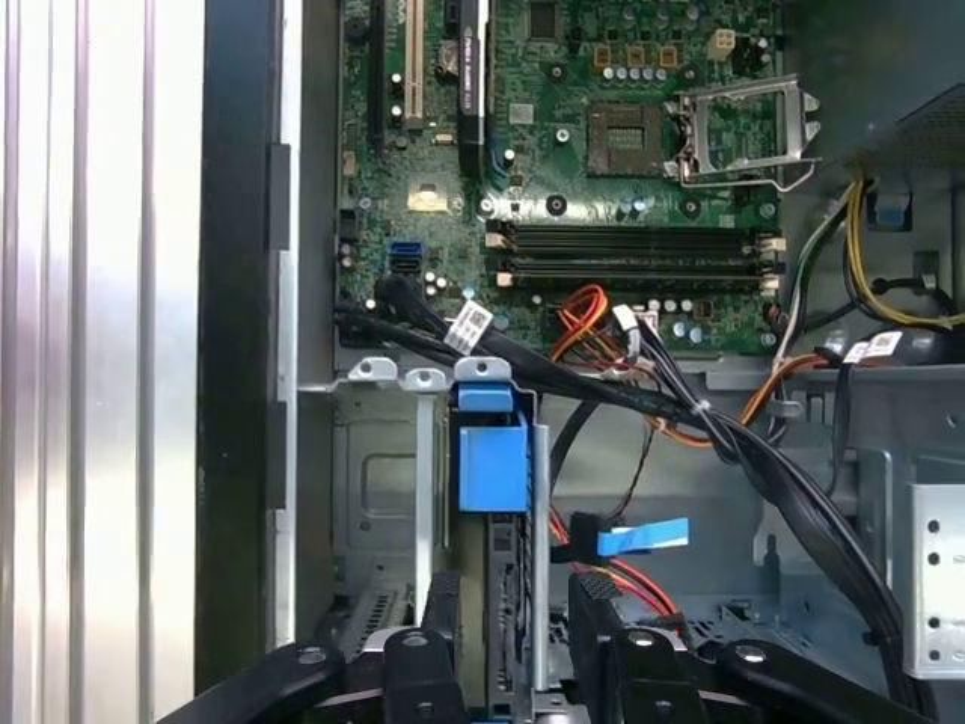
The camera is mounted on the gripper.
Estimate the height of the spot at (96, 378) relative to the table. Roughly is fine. 0 mm
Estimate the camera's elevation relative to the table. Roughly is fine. 343 mm
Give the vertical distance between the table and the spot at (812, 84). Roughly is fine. 34 mm
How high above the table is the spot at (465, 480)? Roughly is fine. 157 mm
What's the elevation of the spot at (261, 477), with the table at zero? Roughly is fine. 171 mm
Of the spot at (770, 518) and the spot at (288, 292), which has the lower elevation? The spot at (770, 518)
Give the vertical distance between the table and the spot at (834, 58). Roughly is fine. 52 mm
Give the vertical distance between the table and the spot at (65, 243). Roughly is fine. 0 mm
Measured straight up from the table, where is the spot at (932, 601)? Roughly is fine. 158 mm
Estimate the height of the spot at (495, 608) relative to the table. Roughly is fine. 151 mm
